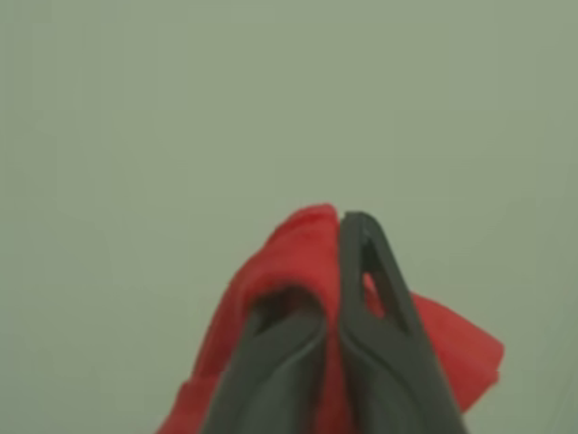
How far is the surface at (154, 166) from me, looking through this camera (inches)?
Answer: 17.8in or so.
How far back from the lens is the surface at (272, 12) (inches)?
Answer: Roughly 17.1in from the viewpoint.
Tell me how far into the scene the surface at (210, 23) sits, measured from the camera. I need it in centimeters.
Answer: The surface at (210, 23) sits about 43.2cm away.
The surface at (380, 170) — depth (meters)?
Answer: It's 0.471m away.
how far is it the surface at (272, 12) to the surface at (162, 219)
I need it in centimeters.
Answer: I'd say 15.6cm.
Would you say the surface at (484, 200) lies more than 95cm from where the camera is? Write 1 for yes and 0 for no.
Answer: 0
